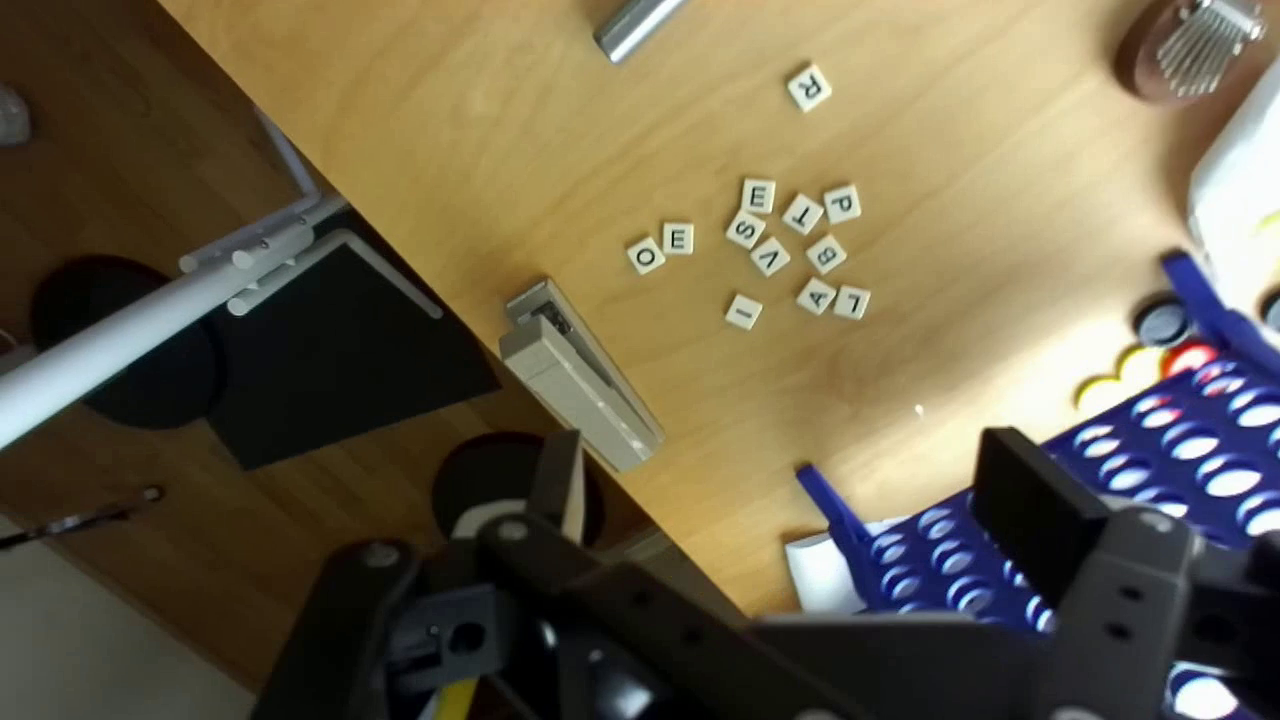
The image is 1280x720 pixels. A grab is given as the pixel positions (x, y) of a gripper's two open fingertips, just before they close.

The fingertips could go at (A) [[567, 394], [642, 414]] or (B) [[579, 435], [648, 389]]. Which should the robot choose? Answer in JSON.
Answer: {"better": "B", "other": "too_narrow"}

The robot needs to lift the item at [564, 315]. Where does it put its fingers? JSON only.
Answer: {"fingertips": [[528, 407], [627, 360]]}

